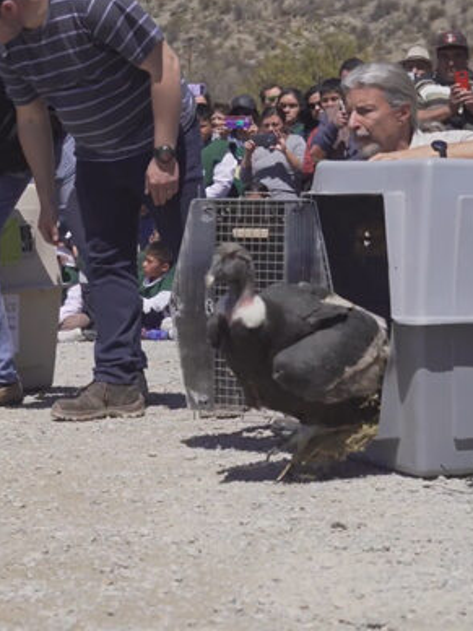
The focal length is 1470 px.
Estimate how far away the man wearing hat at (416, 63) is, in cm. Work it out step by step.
Opposite edges: (408, 48), (429, 76)
Physical size ≈ 25.1 cm
Size in the image = sqrt((429 - 408)^2 + (76 - 48)^2) = 35 px
Depth = focal length * physical size / size in the image = 1470 * 25.1 / 35 = 1054.2 cm
